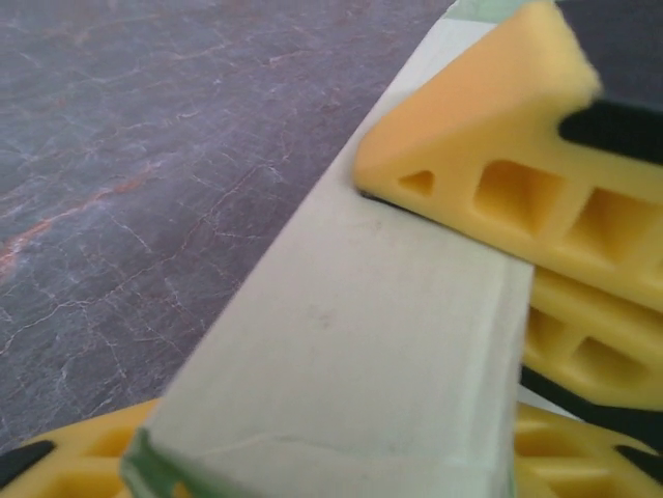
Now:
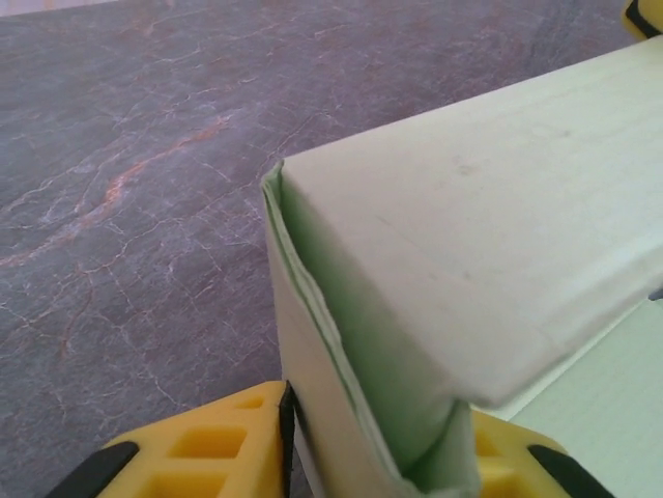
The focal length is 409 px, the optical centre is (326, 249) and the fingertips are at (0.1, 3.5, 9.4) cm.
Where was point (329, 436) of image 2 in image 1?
out of view
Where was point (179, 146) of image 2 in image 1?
[97, 200]
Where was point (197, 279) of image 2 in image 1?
[94, 389]
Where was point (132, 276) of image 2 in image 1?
[13, 383]
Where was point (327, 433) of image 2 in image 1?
out of view
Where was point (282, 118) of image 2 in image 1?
[220, 169]
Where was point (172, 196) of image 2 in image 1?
[79, 269]
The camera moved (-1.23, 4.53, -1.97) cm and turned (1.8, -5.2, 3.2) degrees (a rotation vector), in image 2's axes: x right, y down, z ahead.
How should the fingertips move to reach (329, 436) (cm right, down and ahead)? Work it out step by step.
Same point in image 1: out of view, so can't triangulate
Depth by eye ≈ 7.6 cm
Right of the camera = (x - centre x) * depth / focal length = (329 - 326) * 7.6 / 409 = 0.1 cm
Down from the camera = (y - centre y) * depth / focal length = (436 - 249) * 7.6 / 409 = 3.5 cm
Offset = (right, down, depth) - fingertips = (0.1, 3.5, 7.6) - (0.1, 3.5, 9.4) = (0.0, 0.0, -1.8) cm
Would closing now pinch that exact spot? yes
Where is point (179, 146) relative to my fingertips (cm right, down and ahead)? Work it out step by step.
Same point in image 1: (97, 200)
Lens distortion: small
Corrected for the turn = (97, 200) rotated by (-1.8, 5.2, -3.2) degrees = (142, 226)
Parallax in y = 226 - 146 = 80 px
Pixels from centre = 226 - 249 = -23 px
Depth = (focal length * move down - pixels from centre * move ahead) / parallax = (409 * 4.53 - (-23) * (-1.97)) / 80 = (1852.77 - 45.31) / 80 = 1807.46 / 80 = 22.6 cm
Right of the camera = (x - centre x) * depth / focal length = (179 - 326) * 22.6 / 409 = -8.1 cm
Down from the camera = (y - centre y) * depth / focal length = (146 - 249) * 22.6 / 409 = -5.7 cm
Offset = (right, down, depth) - fingertips = (-8.1, -5.7, 22.6) - (0.1, 3.5, 9.4) = (-8.2, -9.2, 13.2) cm
Would closing now pinch that exact spot? no
